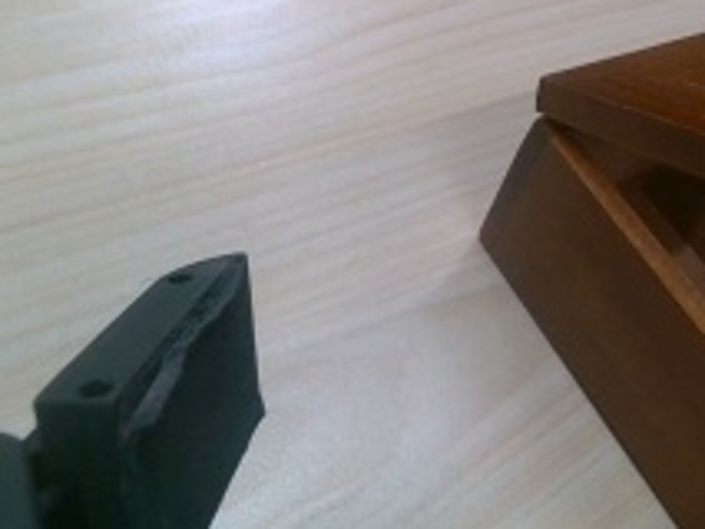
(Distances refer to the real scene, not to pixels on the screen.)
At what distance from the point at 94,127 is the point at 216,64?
45 mm

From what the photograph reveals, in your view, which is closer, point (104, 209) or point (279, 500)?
point (279, 500)

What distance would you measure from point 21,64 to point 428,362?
5.94 inches

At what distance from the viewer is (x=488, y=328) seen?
19.9cm

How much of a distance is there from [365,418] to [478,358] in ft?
0.117

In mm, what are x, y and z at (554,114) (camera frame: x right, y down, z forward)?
(51, -38, 175)

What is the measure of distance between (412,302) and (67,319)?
87 millimetres

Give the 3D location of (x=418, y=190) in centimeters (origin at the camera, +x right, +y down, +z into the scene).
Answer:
(2.1, -2.3, 22.2)

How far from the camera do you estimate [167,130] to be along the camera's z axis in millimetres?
221

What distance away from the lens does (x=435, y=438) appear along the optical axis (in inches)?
7.12

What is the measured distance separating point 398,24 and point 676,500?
0.604ft

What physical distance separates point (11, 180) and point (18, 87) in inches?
1.35

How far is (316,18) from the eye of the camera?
0.843 feet

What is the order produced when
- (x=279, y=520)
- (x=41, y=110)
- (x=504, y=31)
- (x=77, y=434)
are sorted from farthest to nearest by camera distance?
(x=504, y=31) > (x=41, y=110) > (x=279, y=520) > (x=77, y=434)

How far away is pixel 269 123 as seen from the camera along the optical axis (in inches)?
8.96

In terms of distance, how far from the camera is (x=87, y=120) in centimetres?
21.9

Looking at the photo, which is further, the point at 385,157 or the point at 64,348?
the point at 385,157

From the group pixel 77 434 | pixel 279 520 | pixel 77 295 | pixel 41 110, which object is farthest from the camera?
pixel 41 110

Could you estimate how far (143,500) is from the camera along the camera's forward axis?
2.77 inches

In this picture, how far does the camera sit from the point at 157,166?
0.213 meters

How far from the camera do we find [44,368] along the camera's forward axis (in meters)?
0.178

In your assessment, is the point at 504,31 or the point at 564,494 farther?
the point at 504,31

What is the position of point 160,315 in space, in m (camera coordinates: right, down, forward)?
(-0.021, 0.006, 0.082)
